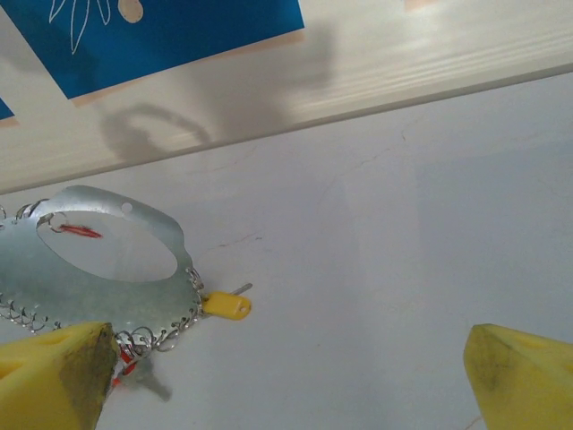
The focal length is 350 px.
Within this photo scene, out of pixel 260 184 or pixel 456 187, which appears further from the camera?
pixel 260 184

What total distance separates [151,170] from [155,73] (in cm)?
15.3

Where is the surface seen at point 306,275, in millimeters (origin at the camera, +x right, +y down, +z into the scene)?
(19, 54, 313)

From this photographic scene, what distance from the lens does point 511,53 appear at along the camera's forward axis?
0.457m

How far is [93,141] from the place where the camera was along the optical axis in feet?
2.096

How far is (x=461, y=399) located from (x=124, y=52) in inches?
23.30

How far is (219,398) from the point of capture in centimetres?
25.1

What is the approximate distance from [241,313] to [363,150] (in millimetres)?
253

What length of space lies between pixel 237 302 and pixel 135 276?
0.478 feet

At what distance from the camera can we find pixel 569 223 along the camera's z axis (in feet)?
0.890

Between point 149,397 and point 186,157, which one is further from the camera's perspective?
point 186,157

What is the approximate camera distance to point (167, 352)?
295mm

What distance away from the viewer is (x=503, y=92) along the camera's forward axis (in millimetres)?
438

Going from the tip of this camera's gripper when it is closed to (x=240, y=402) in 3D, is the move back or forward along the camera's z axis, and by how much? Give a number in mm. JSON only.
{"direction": "forward", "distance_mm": 150}

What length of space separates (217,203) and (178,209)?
0.058m

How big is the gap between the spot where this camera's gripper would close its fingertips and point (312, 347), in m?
0.178

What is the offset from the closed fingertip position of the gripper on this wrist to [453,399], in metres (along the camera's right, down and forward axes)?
(0.099, 0.076, 0.112)

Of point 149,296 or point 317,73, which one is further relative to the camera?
point 317,73

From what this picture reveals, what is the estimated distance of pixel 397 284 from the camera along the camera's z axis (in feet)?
0.912

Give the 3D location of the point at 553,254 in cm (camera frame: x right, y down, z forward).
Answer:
(19.8, 2.9, 25.6)

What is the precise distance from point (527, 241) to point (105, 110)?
62.4cm

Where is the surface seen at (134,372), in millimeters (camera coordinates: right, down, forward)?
(-125, 131, 291)

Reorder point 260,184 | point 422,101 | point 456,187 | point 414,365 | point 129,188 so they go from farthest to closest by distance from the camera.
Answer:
point 129,188 > point 422,101 > point 260,184 > point 456,187 > point 414,365

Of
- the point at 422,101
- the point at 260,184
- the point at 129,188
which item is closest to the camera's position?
the point at 260,184

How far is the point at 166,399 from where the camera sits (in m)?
0.263

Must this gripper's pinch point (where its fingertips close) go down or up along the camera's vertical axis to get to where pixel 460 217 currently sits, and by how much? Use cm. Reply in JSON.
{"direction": "up", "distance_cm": 3.2}

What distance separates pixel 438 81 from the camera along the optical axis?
0.492 m
